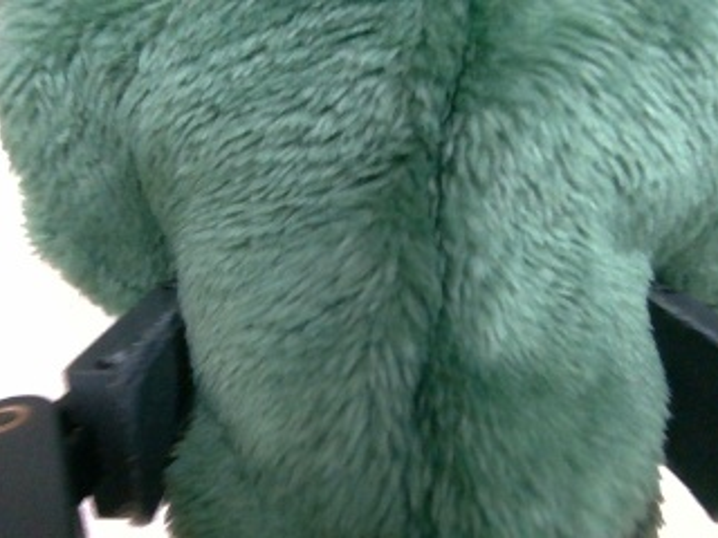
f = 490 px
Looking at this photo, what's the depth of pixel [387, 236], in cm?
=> 6.8
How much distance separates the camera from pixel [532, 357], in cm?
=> 6.9
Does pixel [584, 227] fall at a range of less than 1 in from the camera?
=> no
